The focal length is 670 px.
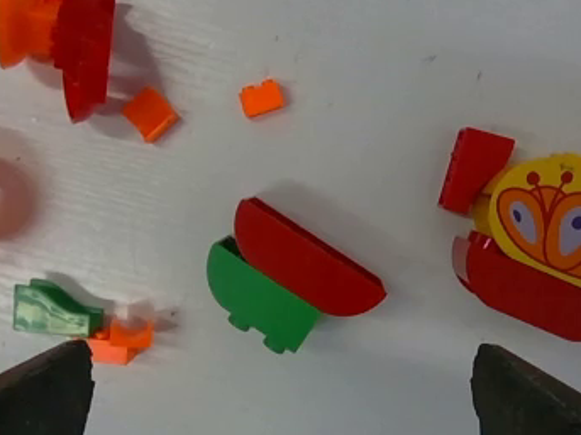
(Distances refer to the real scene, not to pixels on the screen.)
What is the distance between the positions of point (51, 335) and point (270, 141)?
125 mm

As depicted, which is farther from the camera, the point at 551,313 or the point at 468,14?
the point at 468,14

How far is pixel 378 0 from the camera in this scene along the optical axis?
264 mm

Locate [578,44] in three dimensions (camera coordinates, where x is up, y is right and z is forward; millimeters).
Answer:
(66, 111, 260)

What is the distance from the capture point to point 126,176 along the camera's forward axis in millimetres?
276

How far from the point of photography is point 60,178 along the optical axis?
0.28m

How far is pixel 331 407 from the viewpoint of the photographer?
0.28 m

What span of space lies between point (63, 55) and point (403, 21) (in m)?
0.13

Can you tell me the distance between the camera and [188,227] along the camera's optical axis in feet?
0.91

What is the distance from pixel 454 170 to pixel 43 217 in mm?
168

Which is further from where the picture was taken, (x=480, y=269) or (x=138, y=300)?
(x=138, y=300)

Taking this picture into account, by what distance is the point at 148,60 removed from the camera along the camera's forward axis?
0.27 metres

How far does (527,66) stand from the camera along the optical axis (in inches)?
10.31

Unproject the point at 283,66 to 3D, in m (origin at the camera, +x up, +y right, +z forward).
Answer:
(0.059, -0.003, 0.269)

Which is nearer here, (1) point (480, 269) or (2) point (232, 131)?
(1) point (480, 269)

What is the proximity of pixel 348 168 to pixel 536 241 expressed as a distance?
7.8 centimetres

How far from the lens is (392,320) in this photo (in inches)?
10.73

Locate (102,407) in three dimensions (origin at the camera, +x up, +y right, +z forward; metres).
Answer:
(-0.083, -0.082, 0.284)

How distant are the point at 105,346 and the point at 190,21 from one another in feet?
0.44

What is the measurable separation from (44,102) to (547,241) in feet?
0.67

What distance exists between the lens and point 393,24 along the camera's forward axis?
0.26 meters
